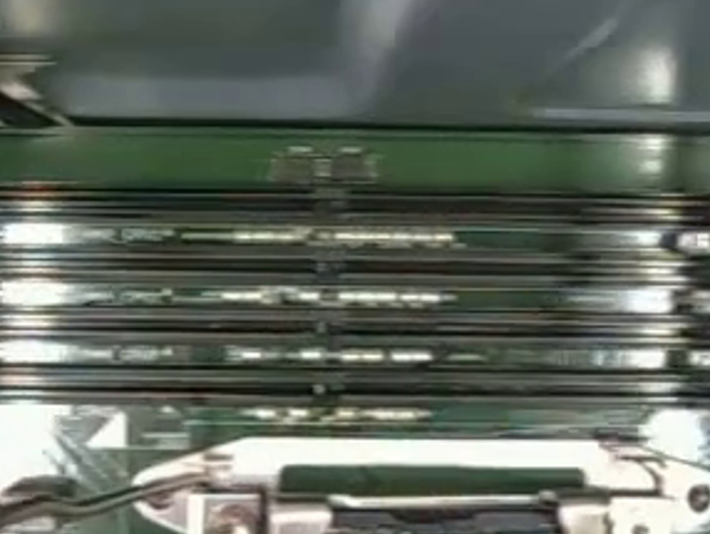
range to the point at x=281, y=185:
16.9 cm
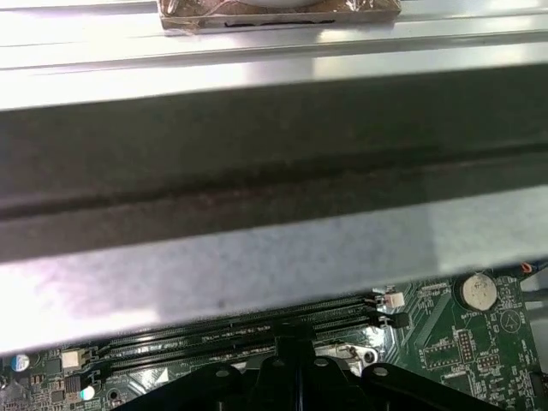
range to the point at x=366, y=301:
17.5 cm
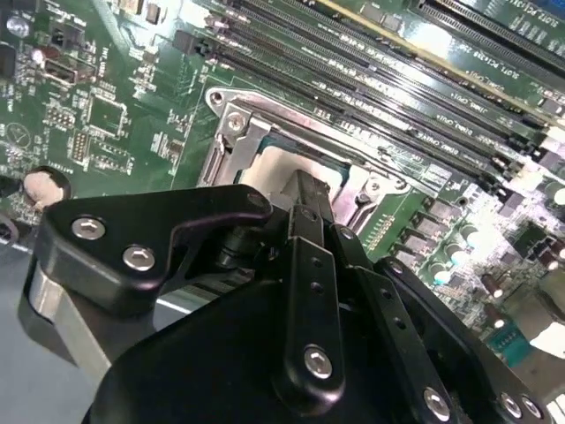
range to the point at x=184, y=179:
17.6 cm
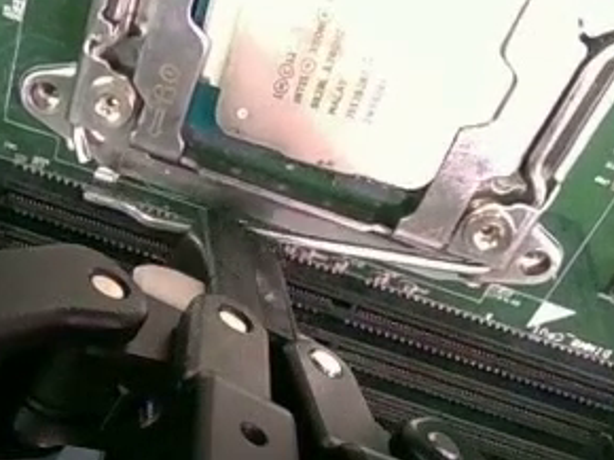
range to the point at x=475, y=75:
14.0 cm
